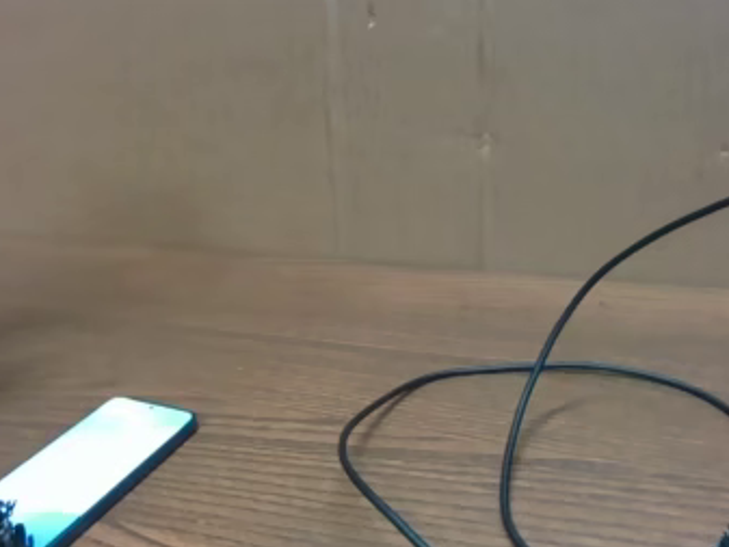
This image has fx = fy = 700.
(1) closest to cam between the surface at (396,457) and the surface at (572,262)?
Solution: the surface at (396,457)
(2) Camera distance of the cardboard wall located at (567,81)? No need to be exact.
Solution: 23 in
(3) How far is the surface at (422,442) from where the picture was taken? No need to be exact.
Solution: 17 in
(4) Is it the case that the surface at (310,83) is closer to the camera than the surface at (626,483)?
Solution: no
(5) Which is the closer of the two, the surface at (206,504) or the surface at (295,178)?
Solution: the surface at (206,504)
